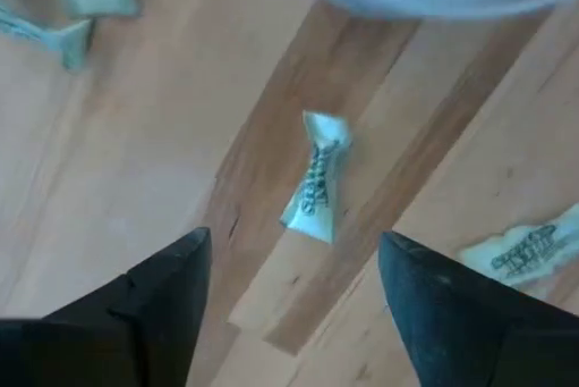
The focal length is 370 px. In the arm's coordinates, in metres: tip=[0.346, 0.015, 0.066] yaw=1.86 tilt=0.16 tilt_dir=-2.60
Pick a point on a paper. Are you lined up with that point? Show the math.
Paper: at (308, 215)
Where the gripper would land: (295, 198)
Offset right in the image: about 0.006 m
Offset up in the image: about -0.007 m
Image right, in the arm's axes = (cos(yaw), sin(yaw)) = (cos(1.86), sin(1.86)) = (-0.285, 0.958)
Image up, in the arm's axes = (-sin(yaw), cos(yaw)) = (-0.958, -0.285)
Move = offset right * image right + offset up * image up = 0.006 * (-0.285, 0.958) + (-0.007) * (-0.958, -0.285) = (0.005, 0.008) m
Goal = tip + move = (0.346, 0.015) + (0.005, 0.008) = (0.351, 0.023) m
Length of the move = sqrt(0.005^2 + 0.008^2) = 0.009 m
Lined up (within 0.02 m)? 0.009 < 0.02, so yes
